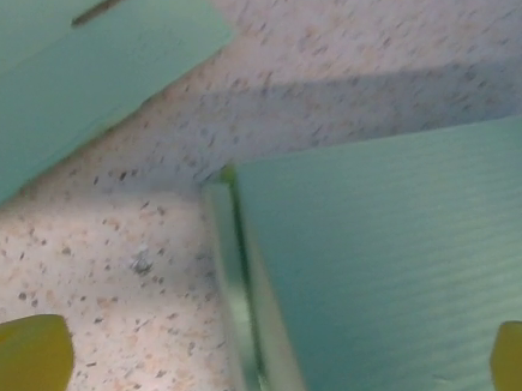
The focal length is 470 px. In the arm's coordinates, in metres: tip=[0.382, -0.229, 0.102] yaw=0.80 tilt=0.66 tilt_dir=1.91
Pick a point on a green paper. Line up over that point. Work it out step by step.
Green paper: pixel (393, 248)
Spot straight below the gripper: (227, 301)
Error right in the image ≈ 0.043 m
Error up in the image ≈ 0.017 m
Image right, in the arm's axes = (cos(yaw), sin(yaw)) = (cos(0.80), sin(0.80)) = (0.697, 0.717)
Image up, in the arm's axes = (-sin(yaw), cos(yaw)) = (-0.717, 0.697)
Move = error right × image right + error up × image up = 0.043 × (0.697, 0.717) + 0.017 × (-0.717, 0.697) = (0.018, 0.043) m
Goal = tip + move = (0.382, -0.229) + (0.018, 0.043) = (0.400, -0.186) m
Distance to move = √(0.018² + 0.043²) = 0.047 m
Lined up to begin with (within 0.02 m)? 0.047 ≥ 0.02, so no
